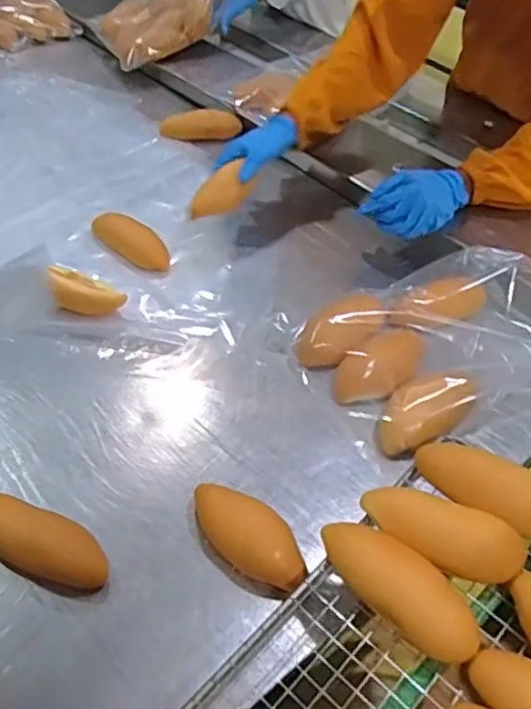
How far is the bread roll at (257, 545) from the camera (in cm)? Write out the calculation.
Edge pixels: (196, 487), (301, 583)
Physical span: about 14.3 cm
Span in the image = sqrt((301 - 196)^2 + (583 - 487)^2) = 142 px
Focal length: about 640 px
Depth = focal length * physical span / span in the image = 640 * 14.3 / 142 = 64.5 cm
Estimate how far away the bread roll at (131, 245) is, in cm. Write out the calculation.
Edge pixels: (95, 217), (170, 266)
Physical span: about 13.6 cm
Span in the image = sqrt((170 - 95)^2 + (266 - 217)^2) = 90 px
Depth = focal length * physical span / span in the image = 640 * 13.6 / 90 = 96.7 cm
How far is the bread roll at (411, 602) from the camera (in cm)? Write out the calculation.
Edge pixels: (327, 524), (474, 656)
Physical span: about 17.0 cm
Span in the image = sqrt((474 - 327)^2 + (656 - 524)^2) = 198 px
Depth = focal length * physical span / span in the image = 640 * 17.0 / 198 = 54.9 cm
